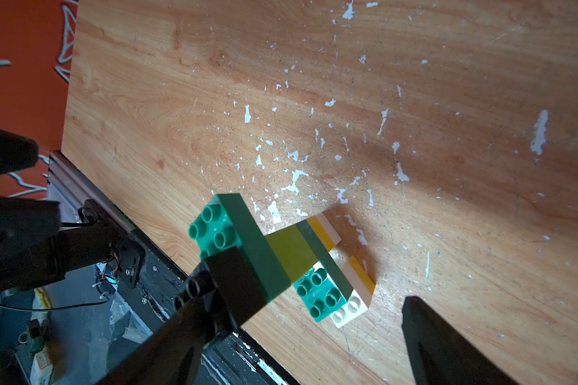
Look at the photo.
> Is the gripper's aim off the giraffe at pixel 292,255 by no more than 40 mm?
Yes
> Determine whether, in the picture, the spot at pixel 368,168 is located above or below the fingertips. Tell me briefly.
The spot at pixel 368,168 appears above the fingertips in the picture.
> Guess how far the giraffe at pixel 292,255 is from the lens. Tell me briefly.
Estimated at 144 mm.
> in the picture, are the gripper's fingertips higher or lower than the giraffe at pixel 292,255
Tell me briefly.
The gripper's fingertips are lower in the picture.
